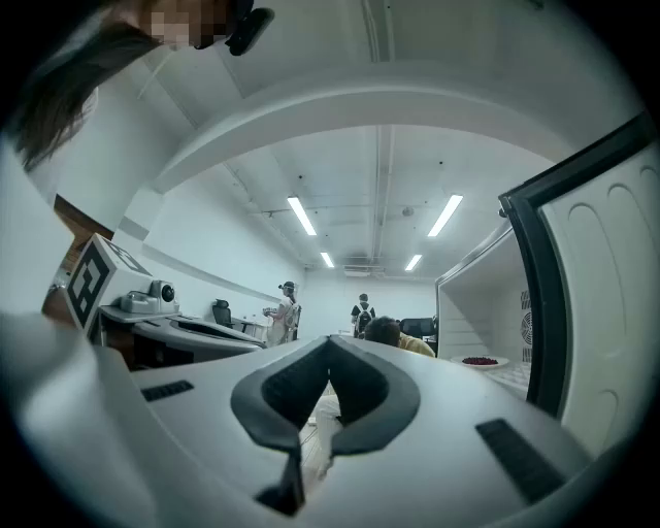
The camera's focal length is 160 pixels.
<question>Is the spot at (264,142) or is the spot at (203,263) the farther one from the camera?</question>
<answer>The spot at (203,263).</answer>
<question>Estimate the distance from the camera to the spot at (336,260). Report lengths in feet.</question>
<answer>17.9 feet.</answer>
<question>how far the spot at (260,257) from the spot at (209,176)
Report lengths in feet.</question>
<answer>6.9 feet.</answer>
<question>Based on this photo, what's the distance between the spot at (264,142) and the spot at (413,230)? Report lengths in feet.</question>
<answer>13.0 feet.</answer>
<question>Is the spot at (260,257) or the spot at (218,195) the nearer one?</question>
<answer>The spot at (218,195).</answer>
<question>What's the length of the vector from the spot at (336,260) to the spot at (218,195)? Report lengths in feet.</question>
<answer>13.2 feet.</answer>
